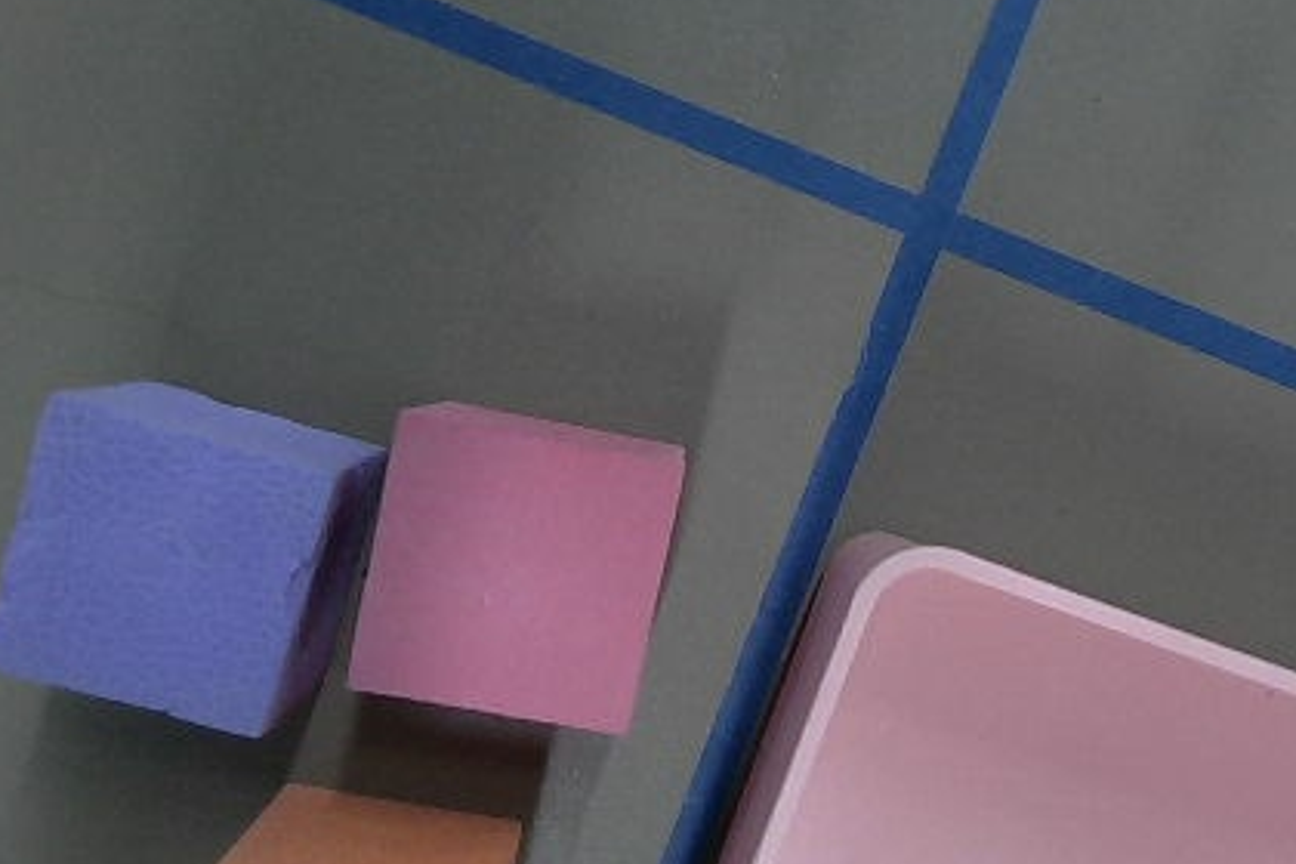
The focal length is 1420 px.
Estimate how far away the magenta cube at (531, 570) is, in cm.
29.4
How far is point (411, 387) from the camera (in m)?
0.347
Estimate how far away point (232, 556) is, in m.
0.290
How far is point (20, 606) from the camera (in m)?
0.287
